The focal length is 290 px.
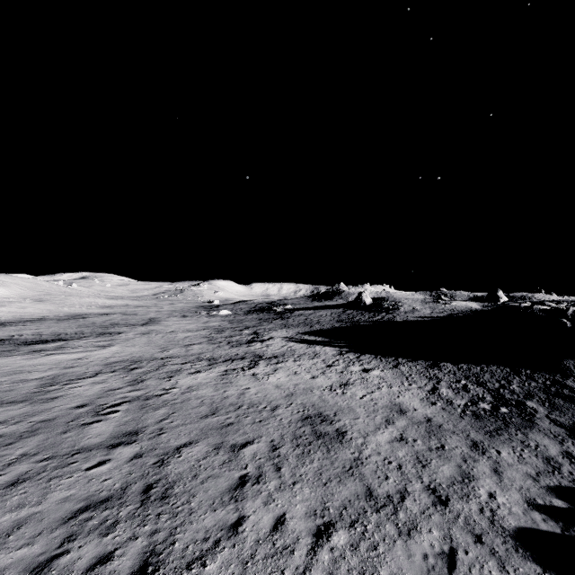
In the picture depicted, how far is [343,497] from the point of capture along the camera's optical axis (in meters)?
8.75

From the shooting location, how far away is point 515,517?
27.0 ft

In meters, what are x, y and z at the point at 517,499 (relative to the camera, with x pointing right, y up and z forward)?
(7.20, -6.61, 8.98)

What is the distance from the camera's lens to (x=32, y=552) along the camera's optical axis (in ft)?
21.4

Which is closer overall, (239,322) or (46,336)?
(46,336)

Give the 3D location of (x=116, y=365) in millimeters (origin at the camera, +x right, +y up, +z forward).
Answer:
(-13283, -6031, 22312)

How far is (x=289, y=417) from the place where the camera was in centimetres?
1428

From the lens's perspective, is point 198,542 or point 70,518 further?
point 70,518

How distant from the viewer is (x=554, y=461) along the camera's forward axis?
11125mm

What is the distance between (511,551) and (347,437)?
6.12 m

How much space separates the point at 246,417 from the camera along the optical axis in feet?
46.1

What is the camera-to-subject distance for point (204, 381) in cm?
1931

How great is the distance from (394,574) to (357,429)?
6.94 metres

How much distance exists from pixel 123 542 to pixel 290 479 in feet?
15.8

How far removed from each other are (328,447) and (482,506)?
5.12m

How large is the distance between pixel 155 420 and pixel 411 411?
1297 cm

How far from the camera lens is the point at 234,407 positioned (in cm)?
1520

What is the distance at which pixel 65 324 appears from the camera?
43.3m

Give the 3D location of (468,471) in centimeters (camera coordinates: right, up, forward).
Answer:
(653, -663, 1037)

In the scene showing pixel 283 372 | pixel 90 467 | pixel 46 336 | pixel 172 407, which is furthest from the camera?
pixel 46 336

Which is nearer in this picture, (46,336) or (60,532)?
(60,532)

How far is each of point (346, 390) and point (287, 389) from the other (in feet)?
12.7

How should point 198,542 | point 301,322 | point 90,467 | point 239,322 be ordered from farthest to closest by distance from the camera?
point 239,322, point 301,322, point 90,467, point 198,542
